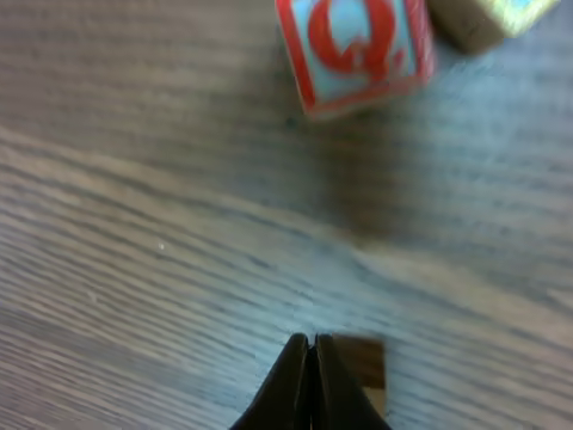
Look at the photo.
I need the actual distance from point 36,30 to the red-lettered cube at pixel 356,48, not the on-screen one. Report lengths in m. Number only.
=> 0.112
I need the actual distance from point 246,229 to point 17,192, not the on-screen one. Report lengths in m. Number only.
=> 0.088
I need the actual distance from point 30,99 to point 271,311, not the on-screen one. Report lengths in m. Number only.
=> 0.110
I need the actual distance from point 511,399 to point 54,350, not the on-screen one. Report lengths in m. Number only.
=> 0.172
